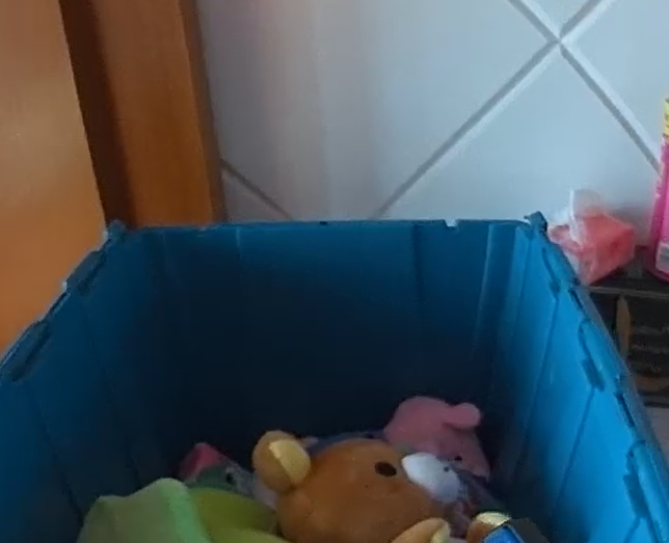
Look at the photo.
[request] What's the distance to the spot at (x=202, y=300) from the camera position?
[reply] Close to 24.4 inches.
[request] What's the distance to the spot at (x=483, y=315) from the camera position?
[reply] Close to 24.2 inches.
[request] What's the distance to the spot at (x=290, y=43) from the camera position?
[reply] Close to 29.9 inches.
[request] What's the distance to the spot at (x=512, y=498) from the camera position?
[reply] Close to 20.1 inches.
